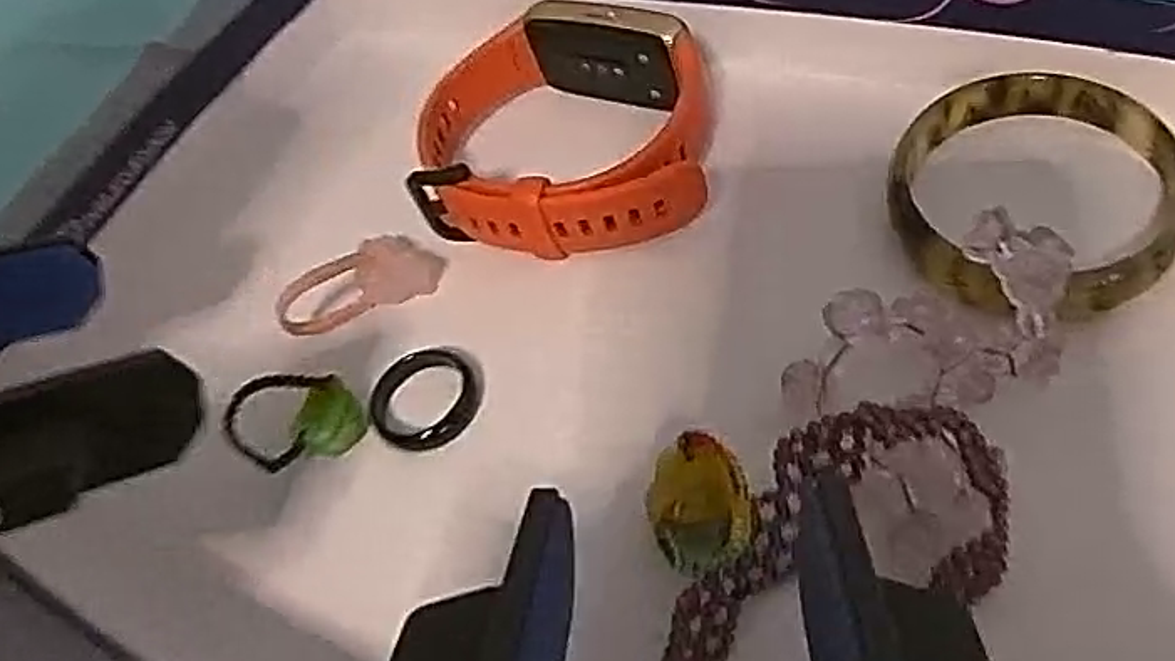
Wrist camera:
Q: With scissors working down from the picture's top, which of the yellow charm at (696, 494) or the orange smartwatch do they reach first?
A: The orange smartwatch.
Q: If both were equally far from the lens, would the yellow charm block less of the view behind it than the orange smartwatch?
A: Yes.
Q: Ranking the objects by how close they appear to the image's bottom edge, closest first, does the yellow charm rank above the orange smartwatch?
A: Yes.
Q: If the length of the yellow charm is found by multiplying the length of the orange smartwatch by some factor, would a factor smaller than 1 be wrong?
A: No.
